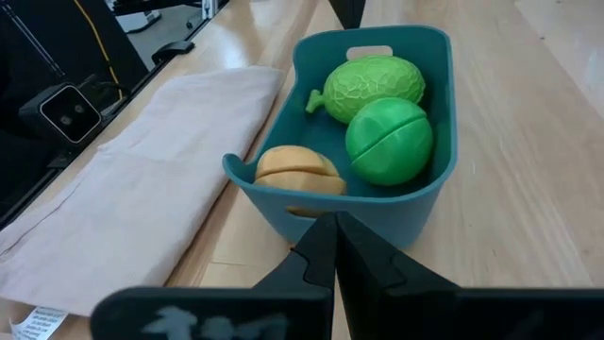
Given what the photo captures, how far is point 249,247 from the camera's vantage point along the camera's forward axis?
18.0 centimetres

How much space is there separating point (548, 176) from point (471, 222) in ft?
0.188

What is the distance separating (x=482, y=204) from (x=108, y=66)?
2540mm

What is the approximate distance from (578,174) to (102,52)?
8.418 feet

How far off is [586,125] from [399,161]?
13.7 centimetres

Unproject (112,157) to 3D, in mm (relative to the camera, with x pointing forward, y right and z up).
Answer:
(244, -153, 11)

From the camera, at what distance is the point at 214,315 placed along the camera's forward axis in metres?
0.035

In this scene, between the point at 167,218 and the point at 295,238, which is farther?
the point at 167,218

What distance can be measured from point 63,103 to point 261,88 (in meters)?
0.179

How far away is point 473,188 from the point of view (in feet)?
0.585

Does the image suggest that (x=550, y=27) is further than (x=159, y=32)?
No

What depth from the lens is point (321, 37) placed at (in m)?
0.224

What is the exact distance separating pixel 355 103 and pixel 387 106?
0.036 m

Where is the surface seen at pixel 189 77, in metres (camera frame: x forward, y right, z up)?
(0.307, -0.115, 0.094)

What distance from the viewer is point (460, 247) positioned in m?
0.155

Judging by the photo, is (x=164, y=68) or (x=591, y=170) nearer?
(x=591, y=170)

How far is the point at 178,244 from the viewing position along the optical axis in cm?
18.0

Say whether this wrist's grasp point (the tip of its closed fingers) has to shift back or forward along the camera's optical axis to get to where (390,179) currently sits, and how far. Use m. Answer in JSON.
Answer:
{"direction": "forward", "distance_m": 0.057}

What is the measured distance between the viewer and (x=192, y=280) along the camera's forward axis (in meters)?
0.172

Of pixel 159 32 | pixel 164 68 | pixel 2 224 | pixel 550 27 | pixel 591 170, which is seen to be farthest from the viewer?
pixel 159 32

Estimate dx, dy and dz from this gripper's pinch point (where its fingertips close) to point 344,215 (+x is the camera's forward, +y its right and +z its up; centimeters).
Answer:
(-0.8, 0.3, 0.4)

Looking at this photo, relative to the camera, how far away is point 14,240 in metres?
0.200

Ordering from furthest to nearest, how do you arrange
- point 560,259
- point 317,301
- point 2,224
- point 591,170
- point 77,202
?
point 2,224, point 77,202, point 591,170, point 560,259, point 317,301

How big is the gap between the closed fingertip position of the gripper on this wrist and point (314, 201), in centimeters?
1.7

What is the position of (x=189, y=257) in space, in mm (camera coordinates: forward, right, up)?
(183, -69, -52)

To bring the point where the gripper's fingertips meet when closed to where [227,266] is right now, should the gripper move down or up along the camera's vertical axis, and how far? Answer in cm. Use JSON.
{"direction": "down", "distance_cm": 3.6}

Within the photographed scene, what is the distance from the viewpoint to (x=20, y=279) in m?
0.177
